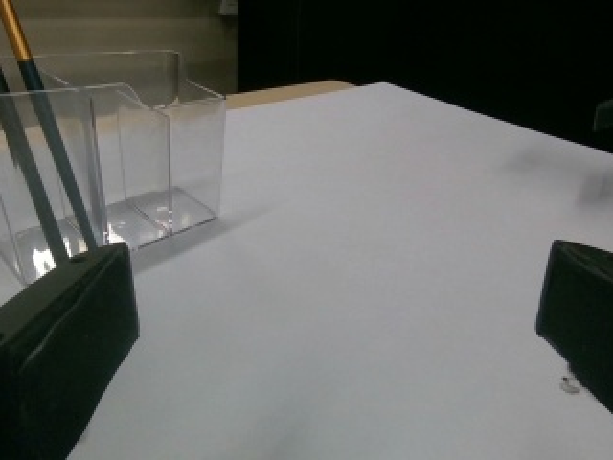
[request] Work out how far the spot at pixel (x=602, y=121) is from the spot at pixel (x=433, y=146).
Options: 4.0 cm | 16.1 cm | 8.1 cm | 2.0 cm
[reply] 16.1 cm
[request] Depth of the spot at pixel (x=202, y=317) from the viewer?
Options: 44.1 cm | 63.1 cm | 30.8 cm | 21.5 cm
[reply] 21.5 cm
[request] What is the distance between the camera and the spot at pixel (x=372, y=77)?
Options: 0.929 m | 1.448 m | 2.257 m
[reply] 1.448 m
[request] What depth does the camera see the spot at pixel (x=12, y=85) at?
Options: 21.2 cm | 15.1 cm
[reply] 21.2 cm
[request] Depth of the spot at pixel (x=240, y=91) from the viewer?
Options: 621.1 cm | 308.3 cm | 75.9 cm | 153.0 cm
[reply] 153.0 cm
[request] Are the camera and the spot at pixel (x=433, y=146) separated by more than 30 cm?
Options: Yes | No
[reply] Yes
